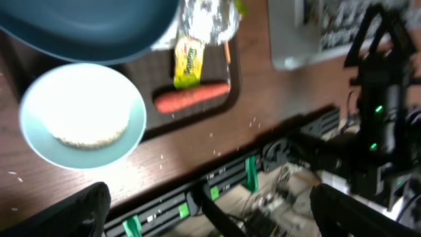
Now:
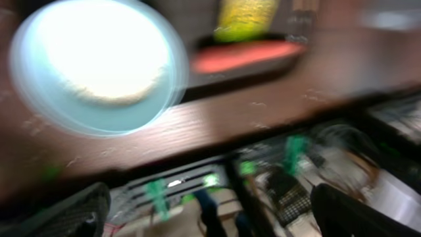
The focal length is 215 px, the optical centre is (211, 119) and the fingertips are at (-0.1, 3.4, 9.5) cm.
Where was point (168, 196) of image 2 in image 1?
[144, 234]
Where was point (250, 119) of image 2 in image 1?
[208, 149]
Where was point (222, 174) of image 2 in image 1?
[192, 202]
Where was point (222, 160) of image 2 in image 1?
[192, 187]
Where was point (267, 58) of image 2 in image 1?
[207, 97]
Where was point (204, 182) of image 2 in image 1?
[181, 212]
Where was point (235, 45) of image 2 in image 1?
[184, 90]
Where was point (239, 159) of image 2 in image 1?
[207, 185]
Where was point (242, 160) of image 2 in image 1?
[210, 186]
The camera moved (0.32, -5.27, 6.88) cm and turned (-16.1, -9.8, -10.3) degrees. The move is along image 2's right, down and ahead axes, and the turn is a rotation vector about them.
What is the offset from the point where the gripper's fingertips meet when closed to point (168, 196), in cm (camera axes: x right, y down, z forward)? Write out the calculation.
In image 1: (144, 234)
Lens distortion: small
Without the rotation = (144, 234) rotated by (16.1, 9.8, 10.3) degrees = (175, 154)
Parallax in y = 154 − 196 = -42 px
Pixels from centre = 154 − 119 = 35 px
Depth = (focal length × move down − pixels from centre × move ahead) ÷ parallax = (215 × (-5.27) − 35 × 6.88) ÷ (-42) = (-1133.05 − 240.8) ÷ (-42) = -1373.85 ÷ (-42) = 32.7 cm
Right of the camera = (x − centre x) × depth ÷ focal length = (168 − 211) × 32.7 ÷ 215 = -6.5 cm
Down from the camera = (y − centre y) × depth ÷ focal length = (196 − 119) × 32.7 ÷ 215 = 11.7 cm
Offset = (right, down, depth) − fingertips = (-6.5, 11.7, 32.7) − (-0.1, 3.4, 9.5) = (-6.4, 8.3, 23.2) cm
Between the fingers? no
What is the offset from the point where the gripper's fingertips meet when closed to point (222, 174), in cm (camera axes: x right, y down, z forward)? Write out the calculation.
In image 1: (192, 202)
Lens distortion: small
Without the rotation = (192, 202) rotated by (16.1, 9.8, 10.3) degrees = (221, 137)
Parallax in y = 137 − 174 = -37 px
Pixels from centre = 137 − 119 = 18 px
Depth = (focal length × move down − pixels from centre × move ahead) ÷ parallax = (215 × (-5.27) − 18 × 6.88) ÷ (-37) = (-1133.05 − 123.84) ÷ (-37) = -1256.89 ÷ (-37) = 34.0 cm
Right of the camera = (x − centre x) × depth ÷ focal length = (222 − 211) × 34.0 ÷ 215 = 1.7 cm
Down from the camera = (y − centre y) × depth ÷ focal length = (174 − 119) × 34.0 ÷ 215 = 8.7 cm
Offset = (right, down, depth) − fingertips = (1.7, 8.7, 34.0) − (-0.1, 3.4, 9.5) = (1.8, 5.3, 24.5) cm
Between the fingers? no
